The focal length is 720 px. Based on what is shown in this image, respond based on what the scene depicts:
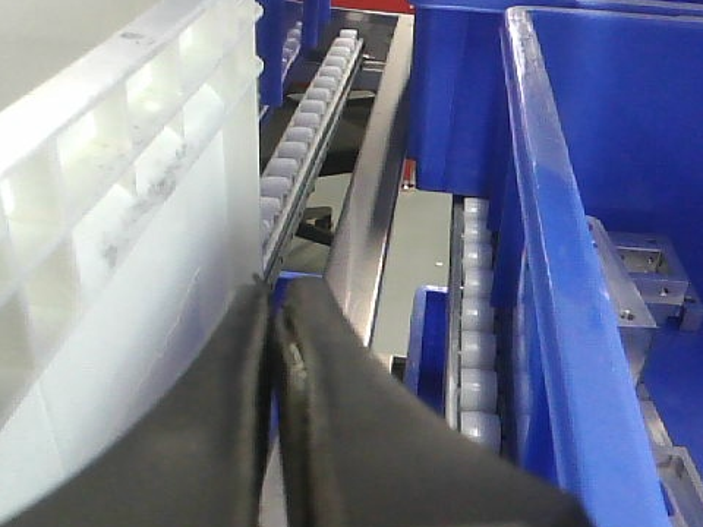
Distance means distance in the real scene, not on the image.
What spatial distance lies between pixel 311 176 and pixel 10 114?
1.568 ft

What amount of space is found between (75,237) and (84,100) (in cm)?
3.1

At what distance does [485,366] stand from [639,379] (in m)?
0.084

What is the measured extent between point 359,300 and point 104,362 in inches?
10.23

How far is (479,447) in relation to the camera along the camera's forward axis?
0.226 feet

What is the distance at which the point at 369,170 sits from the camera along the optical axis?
612 millimetres

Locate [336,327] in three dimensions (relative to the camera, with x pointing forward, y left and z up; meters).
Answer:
(0.100, 0.002, -0.009)

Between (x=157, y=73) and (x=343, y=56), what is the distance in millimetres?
738

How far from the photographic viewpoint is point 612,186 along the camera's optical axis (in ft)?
1.670

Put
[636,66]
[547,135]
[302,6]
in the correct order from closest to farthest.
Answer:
[547,135], [636,66], [302,6]

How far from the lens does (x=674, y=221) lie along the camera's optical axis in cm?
51.0

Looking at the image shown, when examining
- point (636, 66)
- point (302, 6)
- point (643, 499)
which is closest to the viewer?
point (643, 499)

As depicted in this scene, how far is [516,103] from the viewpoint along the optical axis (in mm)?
335

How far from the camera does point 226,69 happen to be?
283 millimetres

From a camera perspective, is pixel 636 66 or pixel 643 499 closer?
pixel 643 499

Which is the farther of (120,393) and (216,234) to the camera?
(216,234)

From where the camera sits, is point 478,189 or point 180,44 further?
point 478,189

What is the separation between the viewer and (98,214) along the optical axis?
181 millimetres

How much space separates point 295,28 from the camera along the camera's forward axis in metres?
0.756

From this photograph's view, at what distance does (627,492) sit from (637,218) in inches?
16.11

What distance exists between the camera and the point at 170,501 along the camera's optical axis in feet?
0.201

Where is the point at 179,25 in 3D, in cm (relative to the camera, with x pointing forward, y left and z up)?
(22.3, 5.2, 7.2)

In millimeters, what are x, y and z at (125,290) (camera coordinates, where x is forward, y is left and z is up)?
(220, 68, -8)
